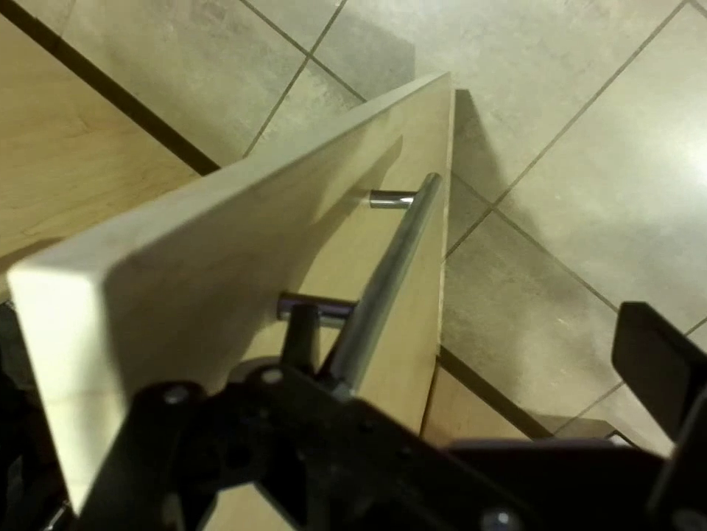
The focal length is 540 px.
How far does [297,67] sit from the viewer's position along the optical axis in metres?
0.80

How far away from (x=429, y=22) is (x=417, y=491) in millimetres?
756

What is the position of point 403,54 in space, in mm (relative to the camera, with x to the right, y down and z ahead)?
(70, -296, 757)

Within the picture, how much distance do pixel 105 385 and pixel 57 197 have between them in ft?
1.72

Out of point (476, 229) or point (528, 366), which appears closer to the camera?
point (476, 229)

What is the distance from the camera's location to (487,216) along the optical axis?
0.81 meters

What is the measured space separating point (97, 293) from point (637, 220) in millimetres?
804

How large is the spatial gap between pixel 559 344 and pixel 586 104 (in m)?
0.37

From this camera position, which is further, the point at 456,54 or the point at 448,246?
the point at 448,246

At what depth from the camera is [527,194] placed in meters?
0.79

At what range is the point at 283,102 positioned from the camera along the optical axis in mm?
826

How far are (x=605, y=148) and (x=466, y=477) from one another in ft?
2.50

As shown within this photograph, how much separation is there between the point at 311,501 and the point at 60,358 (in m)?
0.06

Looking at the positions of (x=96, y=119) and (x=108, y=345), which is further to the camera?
(x=96, y=119)

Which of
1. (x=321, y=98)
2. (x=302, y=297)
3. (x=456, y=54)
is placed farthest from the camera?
(x=321, y=98)

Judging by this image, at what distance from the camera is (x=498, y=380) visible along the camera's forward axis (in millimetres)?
914

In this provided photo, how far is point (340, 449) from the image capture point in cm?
8.7

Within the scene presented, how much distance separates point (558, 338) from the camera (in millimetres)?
858

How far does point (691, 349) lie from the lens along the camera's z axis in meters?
0.13

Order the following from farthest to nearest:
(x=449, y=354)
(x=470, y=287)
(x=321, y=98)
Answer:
1. (x=449, y=354)
2. (x=470, y=287)
3. (x=321, y=98)

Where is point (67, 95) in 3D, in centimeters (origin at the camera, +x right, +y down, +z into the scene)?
(-35.0, -20.8, 67.4)

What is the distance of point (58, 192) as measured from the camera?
1.847 feet

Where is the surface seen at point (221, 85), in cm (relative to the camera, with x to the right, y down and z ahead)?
(-20.3, -27.8, 84.0)
